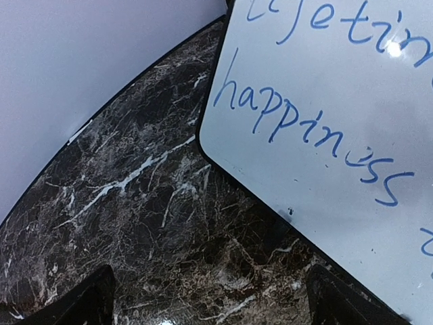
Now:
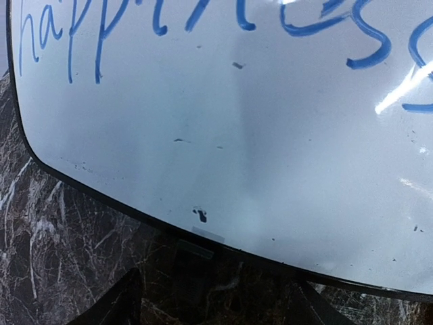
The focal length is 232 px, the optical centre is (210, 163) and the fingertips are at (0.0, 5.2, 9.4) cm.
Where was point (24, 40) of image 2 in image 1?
[224, 91]
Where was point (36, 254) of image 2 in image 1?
[175, 201]
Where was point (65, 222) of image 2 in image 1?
[206, 190]
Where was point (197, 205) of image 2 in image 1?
[291, 206]
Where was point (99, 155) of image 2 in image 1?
[254, 168]
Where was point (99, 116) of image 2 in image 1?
[262, 154]
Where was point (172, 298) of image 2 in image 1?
[255, 247]
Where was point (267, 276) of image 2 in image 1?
[304, 252]
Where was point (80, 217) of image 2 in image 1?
[217, 190]
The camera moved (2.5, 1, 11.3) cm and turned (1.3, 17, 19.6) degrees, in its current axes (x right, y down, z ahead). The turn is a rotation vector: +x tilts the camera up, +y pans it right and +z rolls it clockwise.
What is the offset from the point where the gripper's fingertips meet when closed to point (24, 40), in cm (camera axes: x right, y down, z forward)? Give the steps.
In image 1: (224, 91)
Lens distortion: too large to triangulate
Estimated depth: about 7.5 cm
Right of the camera: about -9.0 cm
Down from the camera: about -5.9 cm
From the fingertips = (right, down, depth) - fingertips = (-9.0, -5.9, 7.5) - (0.0, 5.2, 9.4) = (-9.0, -11.1, -1.9) cm
Would closing now pinch that exact spot? no
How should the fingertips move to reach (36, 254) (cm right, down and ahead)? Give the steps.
In image 1: (175, 201)
Lens distortion: too large to triangulate
Estimated depth: about 11.6 cm
Right of the camera: about -11.5 cm
Down from the camera: about 6.0 cm
From the fingertips = (right, down, depth) - fingertips = (-11.5, 6.0, 11.6) - (0.0, 5.2, 9.4) = (-11.5, 0.8, 2.2) cm
Would closing now pinch that exact spot? no
